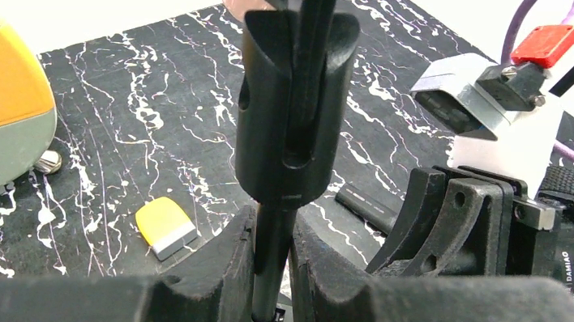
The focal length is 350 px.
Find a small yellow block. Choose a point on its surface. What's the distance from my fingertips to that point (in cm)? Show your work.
Where the fingertips would meet: pixel (271, 216), depth ≈ 14.9 cm
Small yellow block: pixel (163, 220), depth ≈ 33.5 cm
Forward = object depth - fingertip depth = 33.5 - 14.9 = 18.6 cm
Right of the fingertips ≈ -10.7 cm
Down from the fingertips ≈ 2.6 cm
Total distance = √(forward² + right² + down²) = √(18.6² + (-10.7)² + 2.6²) = 21.6 cm
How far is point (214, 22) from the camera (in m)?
0.556
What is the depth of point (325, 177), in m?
0.088
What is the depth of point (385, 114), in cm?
48.1
